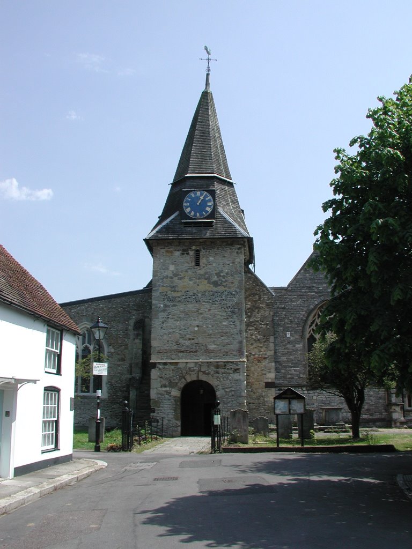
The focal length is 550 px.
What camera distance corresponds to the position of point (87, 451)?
64.1 ft

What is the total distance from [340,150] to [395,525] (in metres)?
7.21

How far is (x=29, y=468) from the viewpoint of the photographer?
13336 mm

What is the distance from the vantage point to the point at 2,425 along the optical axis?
12461mm

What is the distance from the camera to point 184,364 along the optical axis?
27.0 meters

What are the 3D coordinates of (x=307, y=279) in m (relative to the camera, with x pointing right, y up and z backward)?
(5.77, -0.29, -31.31)

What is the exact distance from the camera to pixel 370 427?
2914 cm

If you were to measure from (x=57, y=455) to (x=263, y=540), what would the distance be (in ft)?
31.4

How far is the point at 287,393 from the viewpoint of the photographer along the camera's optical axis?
62.8 ft

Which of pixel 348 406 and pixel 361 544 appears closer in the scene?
pixel 361 544

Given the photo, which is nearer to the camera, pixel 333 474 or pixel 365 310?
pixel 365 310

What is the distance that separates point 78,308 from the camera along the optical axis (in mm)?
31297

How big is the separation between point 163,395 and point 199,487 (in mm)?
15827

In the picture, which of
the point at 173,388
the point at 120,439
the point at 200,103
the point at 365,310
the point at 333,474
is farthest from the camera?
the point at 200,103

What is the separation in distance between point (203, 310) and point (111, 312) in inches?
240

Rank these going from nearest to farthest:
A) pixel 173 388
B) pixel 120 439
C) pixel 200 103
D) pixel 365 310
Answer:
1. pixel 365 310
2. pixel 120 439
3. pixel 173 388
4. pixel 200 103

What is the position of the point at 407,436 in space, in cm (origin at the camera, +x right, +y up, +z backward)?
(855, -687, -2333)

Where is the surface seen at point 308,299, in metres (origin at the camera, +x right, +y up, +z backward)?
(5.75, -1.40, -30.88)

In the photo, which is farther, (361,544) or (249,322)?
(249,322)

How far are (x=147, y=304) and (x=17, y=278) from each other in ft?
50.2

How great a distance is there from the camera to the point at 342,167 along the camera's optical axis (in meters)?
10.8

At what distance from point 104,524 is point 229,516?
1889mm

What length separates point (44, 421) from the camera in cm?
1462
